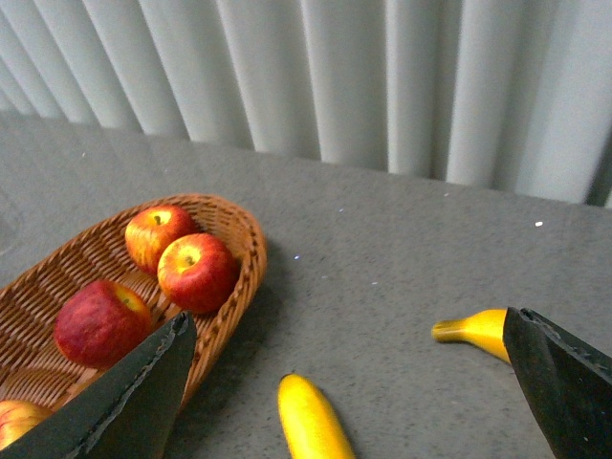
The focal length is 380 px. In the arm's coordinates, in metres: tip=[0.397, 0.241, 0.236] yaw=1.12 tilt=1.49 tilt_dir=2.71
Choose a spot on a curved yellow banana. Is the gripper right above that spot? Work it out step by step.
Curved yellow banana: pixel (316, 435)
Spot straight below the gripper: below the picture
Gap right in the picture ≈ -0.033 m
Gap up in the picture ≈ 0.057 m
Picture right, in the arm's axes = (cos(yaw), sin(yaw)) = (cos(1.12), sin(1.12)) = (0.436, 0.900)
Picture up, in the arm's axes = (-sin(yaw), cos(yaw)) = (-0.900, 0.436)
Move = gap right × picture right + gap up × picture up = -0.033 × (0.436, 0.900) + 0.057 × (-0.900, 0.436) = (-0.066, -0.005) m
New position = tip + move = (0.397, 0.241) + (-0.066, -0.005) = (0.331, 0.236) m
Length of the move = √((-0.066)² + (-0.005)²) = 0.066 m
Lined up (within 0.02 m)? 0.066 ≥ 0.02, so no
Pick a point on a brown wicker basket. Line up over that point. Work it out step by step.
Brown wicker basket: pixel (36, 375)
Spot straight below the gripper: below the picture
Gap right in the picture ≈ -0.300 m
Gap up in the picture ≈ 0.145 m
Picture right, in the arm's axes = (cos(yaw), sin(yaw)) = (cos(1.12), sin(1.12)) = (0.436, 0.900)
Picture up, in the arm's axes = (-sin(yaw), cos(yaw)) = (-0.900, 0.436)
Move = gap right × picture right + gap up × picture up = -0.300 × (0.436, 0.900) + 0.145 × (-0.900, 0.436) = (-0.261, -0.207) m
New position = tip + move = (0.397, 0.241) + (-0.261, -0.207) = (0.136, 0.034) m
Length of the move = √((-0.261)² + (-0.207)²) = 0.333 m
Lined up to begin with (within 0.02 m)? 0.333 ≥ 0.02, so no
